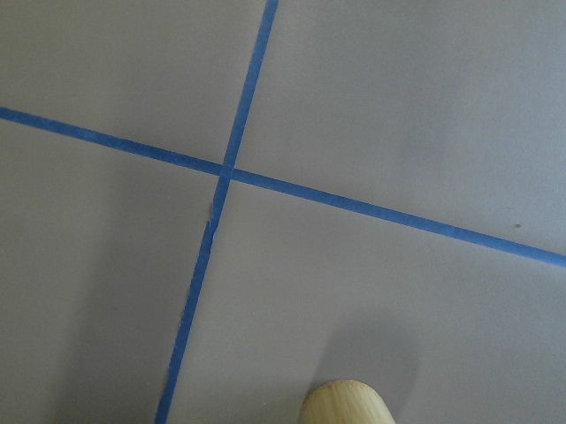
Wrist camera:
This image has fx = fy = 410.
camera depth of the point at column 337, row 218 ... 35.7 cm
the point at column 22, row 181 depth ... 34.8 cm
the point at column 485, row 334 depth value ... 36.3 cm
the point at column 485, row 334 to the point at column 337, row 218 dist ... 16.8 cm
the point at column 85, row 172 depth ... 35.0 cm
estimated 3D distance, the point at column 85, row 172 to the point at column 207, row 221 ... 11.2 cm
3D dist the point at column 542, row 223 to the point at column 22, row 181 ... 45.4 cm
